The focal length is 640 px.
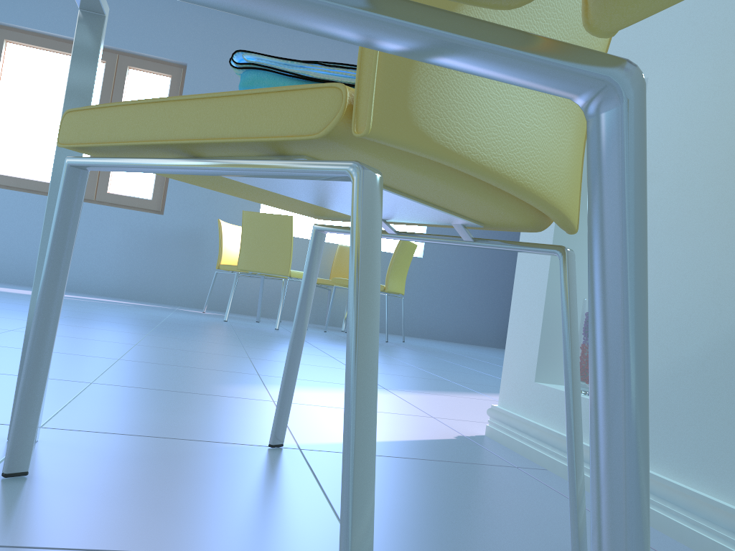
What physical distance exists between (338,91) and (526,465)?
2.63 feet

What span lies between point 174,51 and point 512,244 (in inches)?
202

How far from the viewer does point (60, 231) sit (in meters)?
0.64

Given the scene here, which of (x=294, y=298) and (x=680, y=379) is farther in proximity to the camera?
(x=294, y=298)

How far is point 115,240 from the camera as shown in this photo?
5.06m

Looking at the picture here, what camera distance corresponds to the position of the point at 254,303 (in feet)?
17.5

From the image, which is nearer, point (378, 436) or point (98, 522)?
point (98, 522)

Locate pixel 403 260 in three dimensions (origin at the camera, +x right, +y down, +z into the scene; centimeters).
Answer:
(24, -10, 434)

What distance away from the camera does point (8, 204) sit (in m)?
4.88

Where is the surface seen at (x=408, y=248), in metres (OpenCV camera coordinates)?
(0.28, -0.18, 4.33)

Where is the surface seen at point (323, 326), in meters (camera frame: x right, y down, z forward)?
(-0.37, 0.42, 5.31)

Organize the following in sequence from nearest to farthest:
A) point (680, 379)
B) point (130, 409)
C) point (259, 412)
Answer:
point (680, 379)
point (130, 409)
point (259, 412)

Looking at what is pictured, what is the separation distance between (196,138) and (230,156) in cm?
4

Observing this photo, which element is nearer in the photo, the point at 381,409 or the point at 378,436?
the point at 378,436

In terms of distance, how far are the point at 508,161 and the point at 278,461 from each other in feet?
1.76

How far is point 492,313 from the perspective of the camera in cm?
584

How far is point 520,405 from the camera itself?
1.18 meters

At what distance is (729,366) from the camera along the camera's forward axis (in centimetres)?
73

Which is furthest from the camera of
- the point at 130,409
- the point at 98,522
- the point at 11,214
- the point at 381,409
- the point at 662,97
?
the point at 11,214

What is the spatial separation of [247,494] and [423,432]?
56 cm

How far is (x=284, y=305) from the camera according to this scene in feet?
17.7

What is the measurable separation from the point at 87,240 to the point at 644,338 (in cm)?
533

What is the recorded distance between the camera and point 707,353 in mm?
765
